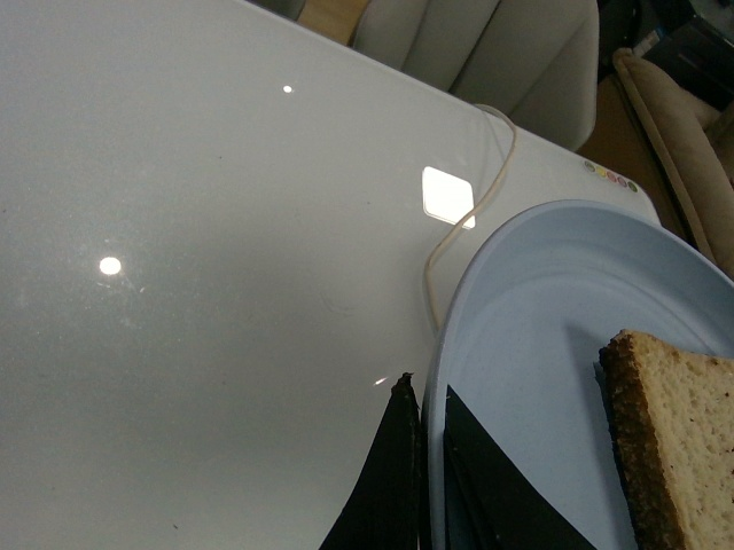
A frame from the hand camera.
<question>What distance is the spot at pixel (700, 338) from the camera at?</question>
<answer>Looks like 17.5 cm.</answer>
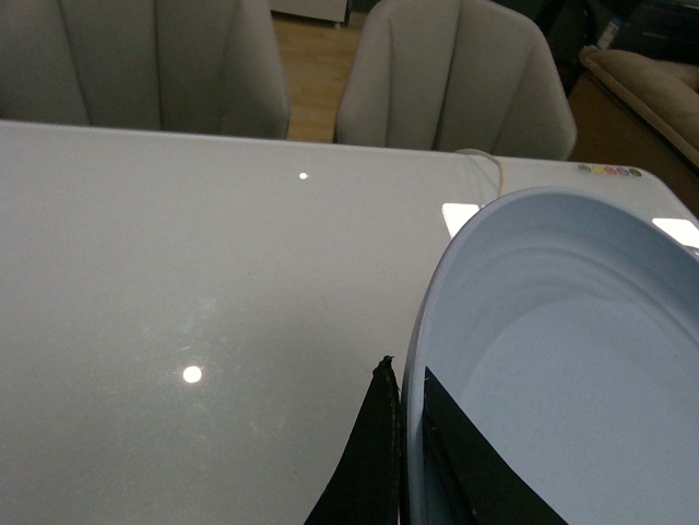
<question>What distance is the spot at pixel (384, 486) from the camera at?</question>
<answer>Looks like 6.5 cm.</answer>
